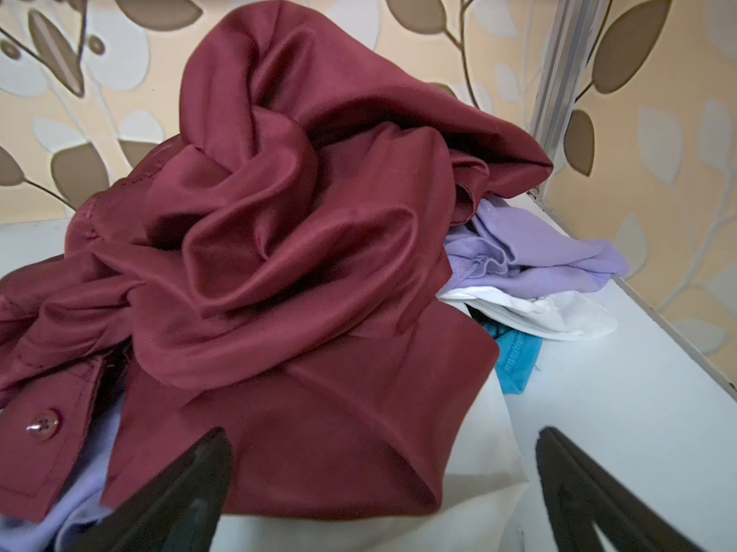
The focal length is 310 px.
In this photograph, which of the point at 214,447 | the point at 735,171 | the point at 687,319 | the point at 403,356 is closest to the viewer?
the point at 214,447

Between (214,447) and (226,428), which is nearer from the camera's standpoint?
(214,447)

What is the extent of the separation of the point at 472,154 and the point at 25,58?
1.571 feet

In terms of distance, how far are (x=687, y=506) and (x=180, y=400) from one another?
0.873 ft

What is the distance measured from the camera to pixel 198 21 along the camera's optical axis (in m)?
0.35

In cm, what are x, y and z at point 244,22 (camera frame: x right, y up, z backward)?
(-6.2, 11.9, -15.5)

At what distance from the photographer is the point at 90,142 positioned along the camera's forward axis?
39.7 cm

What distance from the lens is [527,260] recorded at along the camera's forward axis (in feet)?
0.62

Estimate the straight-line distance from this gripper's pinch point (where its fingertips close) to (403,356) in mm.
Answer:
67

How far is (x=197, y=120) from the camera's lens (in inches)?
6.20

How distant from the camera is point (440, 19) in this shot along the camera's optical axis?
1.168ft

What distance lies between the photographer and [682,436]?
18.4 cm

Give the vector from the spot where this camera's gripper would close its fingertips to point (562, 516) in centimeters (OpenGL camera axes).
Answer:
(4.8, -1.1, 1.4)

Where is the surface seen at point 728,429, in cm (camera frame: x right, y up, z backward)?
(22.4, -9.0, -18.5)

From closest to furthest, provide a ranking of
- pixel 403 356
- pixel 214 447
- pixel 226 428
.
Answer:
pixel 214 447 → pixel 226 428 → pixel 403 356

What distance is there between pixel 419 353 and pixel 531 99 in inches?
16.47

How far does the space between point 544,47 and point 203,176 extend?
1.449 feet

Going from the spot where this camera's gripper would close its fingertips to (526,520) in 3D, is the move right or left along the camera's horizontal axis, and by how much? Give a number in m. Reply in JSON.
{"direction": "right", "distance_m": 0.080}

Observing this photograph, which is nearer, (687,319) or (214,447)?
(214,447)

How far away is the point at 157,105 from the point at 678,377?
572mm

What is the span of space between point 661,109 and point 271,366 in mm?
400

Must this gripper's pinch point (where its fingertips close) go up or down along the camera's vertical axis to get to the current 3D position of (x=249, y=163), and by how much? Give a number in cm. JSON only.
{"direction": "up", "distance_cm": 9.8}

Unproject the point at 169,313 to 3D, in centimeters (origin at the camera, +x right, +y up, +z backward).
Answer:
(-9.2, -1.6, -14.8)

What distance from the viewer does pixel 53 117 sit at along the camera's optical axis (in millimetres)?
375

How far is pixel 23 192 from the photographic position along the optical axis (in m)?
0.41

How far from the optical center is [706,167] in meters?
0.25

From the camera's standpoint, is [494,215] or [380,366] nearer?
[380,366]
